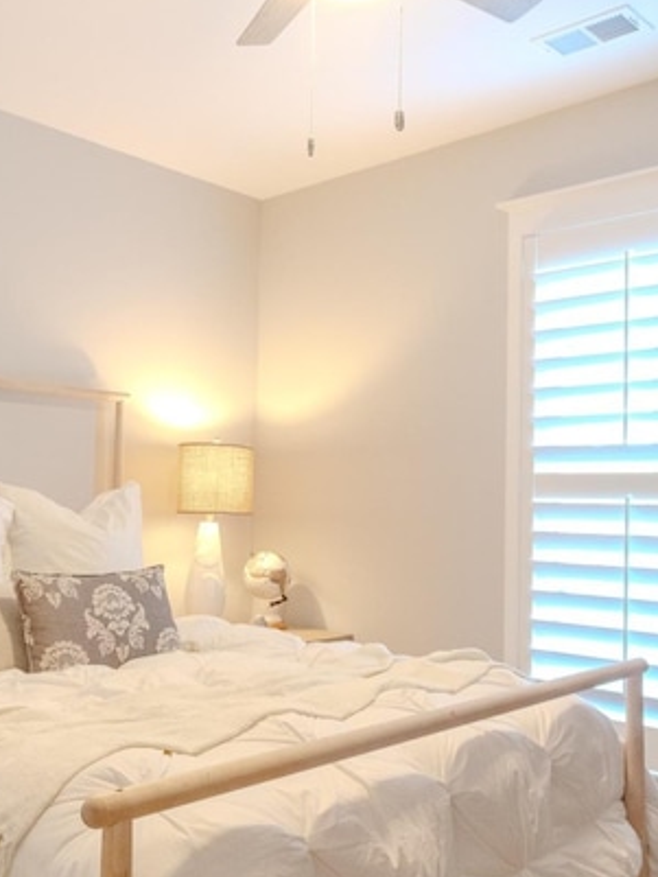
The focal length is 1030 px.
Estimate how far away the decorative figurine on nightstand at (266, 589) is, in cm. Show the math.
Edge pixels: (266, 551), (266, 626)
Physical size ≈ 30.3 cm
Apparent size = 626 - 551 = 75 px
Distance = focal length · physical size / apparent size = 1030 · 30.3 / 75 = 416.1 cm
